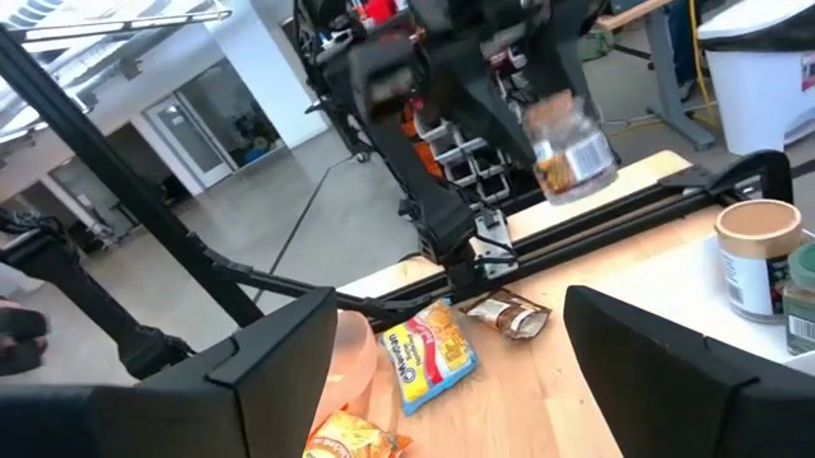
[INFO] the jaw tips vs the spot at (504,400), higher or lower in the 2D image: higher
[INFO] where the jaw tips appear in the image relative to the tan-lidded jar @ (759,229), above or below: below
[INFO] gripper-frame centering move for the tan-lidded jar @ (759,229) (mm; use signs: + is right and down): (296, 68)
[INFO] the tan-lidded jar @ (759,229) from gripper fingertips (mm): 387
